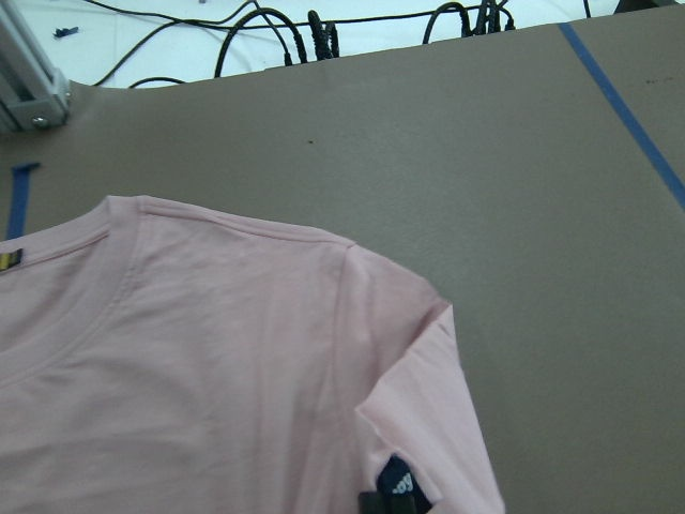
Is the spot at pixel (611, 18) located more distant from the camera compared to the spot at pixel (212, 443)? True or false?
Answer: true
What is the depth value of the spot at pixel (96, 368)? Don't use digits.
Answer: two hundred fifty-two millimetres
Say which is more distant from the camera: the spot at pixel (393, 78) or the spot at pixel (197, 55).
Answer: the spot at pixel (197, 55)
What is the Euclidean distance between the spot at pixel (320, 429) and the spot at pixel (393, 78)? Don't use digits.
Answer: two hundred fifty-two millimetres
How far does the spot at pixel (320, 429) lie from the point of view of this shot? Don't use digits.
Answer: two hundred thirty-five millimetres
